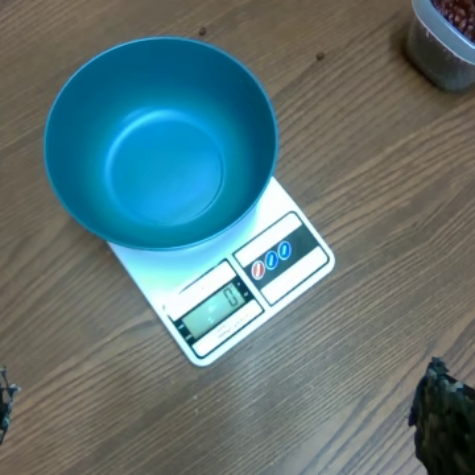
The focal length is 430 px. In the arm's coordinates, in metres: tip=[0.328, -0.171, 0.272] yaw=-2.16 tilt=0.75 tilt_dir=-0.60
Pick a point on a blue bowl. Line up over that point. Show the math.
Blue bowl: at (161, 127)
Where the gripper would land: (208, 373)
Error right in the image: about -0.044 m
Error up in the image: about 0.204 m
Image right, in the arm's axes = (cos(yaw), sin(yaw)) = (cos(-2.16), sin(-2.16)) = (-0.556, -0.831)
Image up, in the arm's axes = (-sin(yaw), cos(yaw)) = (0.831, -0.556)
Move = error right * image right + error up * image up = -0.044 * (-0.556, -0.831) + 0.204 * (0.831, -0.556) = (0.194, -0.077) m
Goal = tip + move = (0.328, -0.171) + (0.194, -0.077) = (0.522, -0.248) m
Distance to move = sqrt(0.194^2 + (-0.077)^2) = 0.209 m
Lined up already (within 0.02 m)? 0.209 >= 0.02, so no
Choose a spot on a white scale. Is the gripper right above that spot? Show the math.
White scale: at (217, 285)
Where the gripper would land: (208, 373)
Error right in the image: about 0.006 m
Error up in the image: about 0.070 m
Image right, in the arm's axes = (cos(yaw), sin(yaw)) = (cos(-2.16), sin(-2.16)) = (-0.556, -0.831)
Image up, in the arm's axes = (-sin(yaw), cos(yaw)) = (0.831, -0.556)
Move = error right * image right + error up * image up = 0.006 * (-0.556, -0.831) + 0.070 * (0.831, -0.556) = (0.055, -0.044) m
Goal = tip + move = (0.328, -0.171) + (0.055, -0.044) = (0.383, -0.215) m
Distance to move = sqrt(0.055^2 + (-0.044)^2) = 0.070 m
Lined up (within 0.02 m)? 0.070 >= 0.02, so no
